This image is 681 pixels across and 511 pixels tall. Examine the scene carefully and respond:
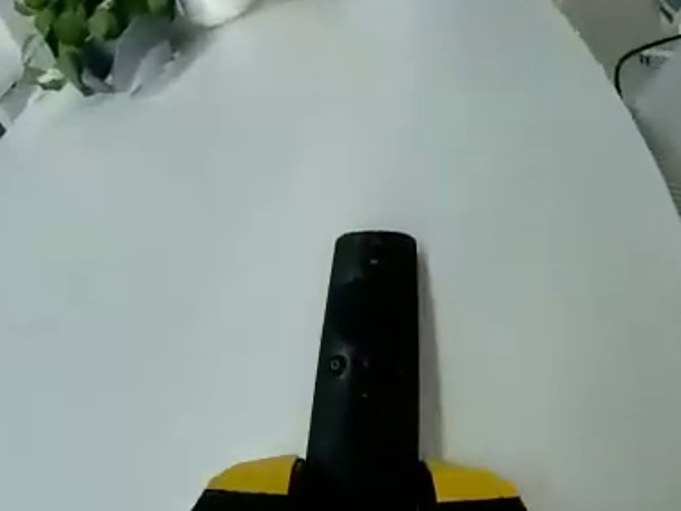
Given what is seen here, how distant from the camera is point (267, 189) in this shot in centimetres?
24.0

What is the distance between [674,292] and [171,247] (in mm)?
298

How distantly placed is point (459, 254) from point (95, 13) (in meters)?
0.54

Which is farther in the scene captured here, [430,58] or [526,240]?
[430,58]

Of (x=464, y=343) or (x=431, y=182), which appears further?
(x=431, y=182)

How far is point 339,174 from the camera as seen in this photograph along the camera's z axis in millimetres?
232

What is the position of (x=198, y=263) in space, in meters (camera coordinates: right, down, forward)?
(-0.086, 0.005, 0.220)

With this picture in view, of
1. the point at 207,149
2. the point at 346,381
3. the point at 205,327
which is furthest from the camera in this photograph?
the point at 207,149

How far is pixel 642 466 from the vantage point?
104mm

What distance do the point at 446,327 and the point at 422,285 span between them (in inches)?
0.96

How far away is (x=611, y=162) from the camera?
0.19 metres

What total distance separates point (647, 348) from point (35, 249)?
47.5 cm

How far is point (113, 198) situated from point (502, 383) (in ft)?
1.05

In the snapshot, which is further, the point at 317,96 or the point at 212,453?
the point at 317,96

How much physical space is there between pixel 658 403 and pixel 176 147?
0.37m

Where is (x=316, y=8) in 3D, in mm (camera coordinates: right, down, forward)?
(-36, -317, 416)

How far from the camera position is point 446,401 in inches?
5.79

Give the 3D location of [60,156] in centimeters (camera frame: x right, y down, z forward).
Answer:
(-36.4, -12.9, 38.5)

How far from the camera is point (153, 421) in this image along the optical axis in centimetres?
17.1

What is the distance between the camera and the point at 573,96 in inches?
9.01

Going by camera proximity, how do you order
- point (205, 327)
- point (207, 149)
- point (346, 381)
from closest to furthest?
point (346, 381), point (205, 327), point (207, 149)

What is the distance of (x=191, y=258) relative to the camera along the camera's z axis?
22.5 centimetres

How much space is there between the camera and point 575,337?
14.5 cm
